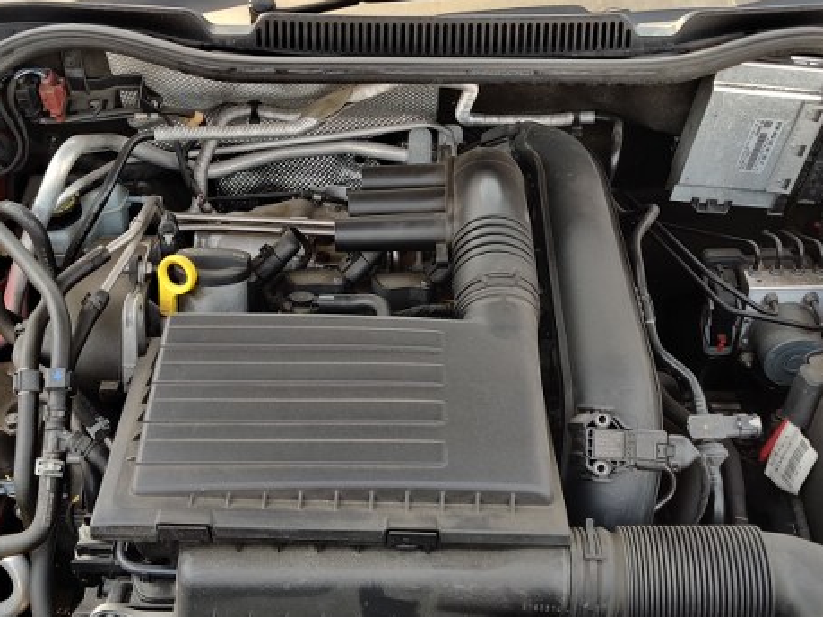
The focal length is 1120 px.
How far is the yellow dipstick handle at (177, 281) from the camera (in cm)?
94.3
